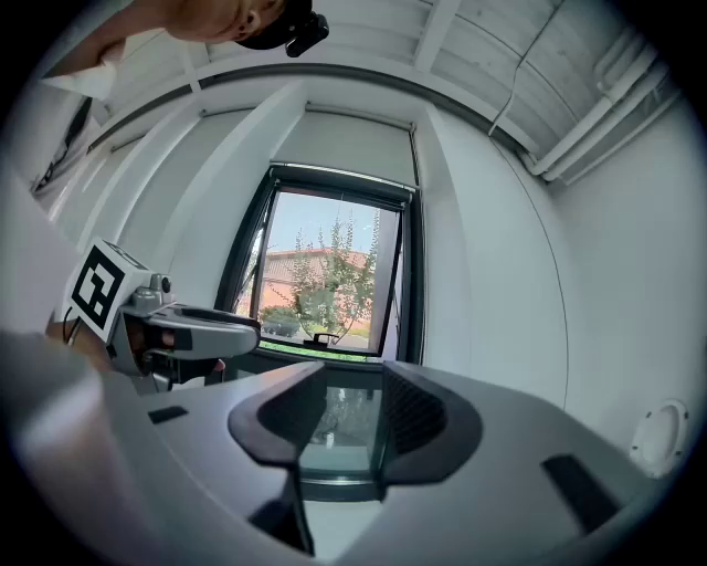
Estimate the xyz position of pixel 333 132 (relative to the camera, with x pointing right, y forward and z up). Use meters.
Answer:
(-0.123, 0.763, 0.846)

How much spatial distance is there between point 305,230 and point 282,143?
0.50 meters

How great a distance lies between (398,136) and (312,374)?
1.29 m

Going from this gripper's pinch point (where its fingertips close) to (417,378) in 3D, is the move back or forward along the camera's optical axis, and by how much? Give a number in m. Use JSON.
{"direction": "back", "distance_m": 0.037}

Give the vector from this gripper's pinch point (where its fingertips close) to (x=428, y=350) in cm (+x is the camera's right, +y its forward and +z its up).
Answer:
(26.4, 42.4, -19.6)

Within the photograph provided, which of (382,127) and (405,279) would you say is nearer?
(405,279)

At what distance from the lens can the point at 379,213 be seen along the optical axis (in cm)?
84.7

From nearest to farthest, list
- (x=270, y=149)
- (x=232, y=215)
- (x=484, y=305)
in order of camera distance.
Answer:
1. (x=484, y=305)
2. (x=232, y=215)
3. (x=270, y=149)

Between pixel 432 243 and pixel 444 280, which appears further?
pixel 432 243

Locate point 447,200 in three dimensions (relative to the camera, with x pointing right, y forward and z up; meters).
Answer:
(0.342, 0.530, 0.291)

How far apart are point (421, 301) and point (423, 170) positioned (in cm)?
68.5

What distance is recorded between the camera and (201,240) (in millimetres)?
372

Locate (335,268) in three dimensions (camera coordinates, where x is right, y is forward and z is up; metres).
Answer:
(-0.095, 0.805, 0.058)

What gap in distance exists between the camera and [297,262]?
2.563 feet

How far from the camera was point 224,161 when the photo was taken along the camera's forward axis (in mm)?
370

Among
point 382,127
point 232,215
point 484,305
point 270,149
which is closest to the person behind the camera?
point 484,305

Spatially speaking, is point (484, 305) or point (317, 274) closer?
point (484, 305)

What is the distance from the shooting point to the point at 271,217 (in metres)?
0.75

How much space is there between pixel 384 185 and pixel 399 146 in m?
0.38

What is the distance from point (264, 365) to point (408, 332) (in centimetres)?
53.3

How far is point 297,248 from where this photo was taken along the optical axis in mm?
784

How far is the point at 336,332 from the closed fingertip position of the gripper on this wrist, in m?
0.72

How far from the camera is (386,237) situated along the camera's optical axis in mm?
846

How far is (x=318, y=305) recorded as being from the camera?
786mm

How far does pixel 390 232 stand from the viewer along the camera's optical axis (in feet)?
2.79

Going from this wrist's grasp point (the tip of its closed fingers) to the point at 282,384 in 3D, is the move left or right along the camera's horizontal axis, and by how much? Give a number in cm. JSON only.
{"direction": "left", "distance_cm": 2.4}

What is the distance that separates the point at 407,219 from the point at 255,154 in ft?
2.35
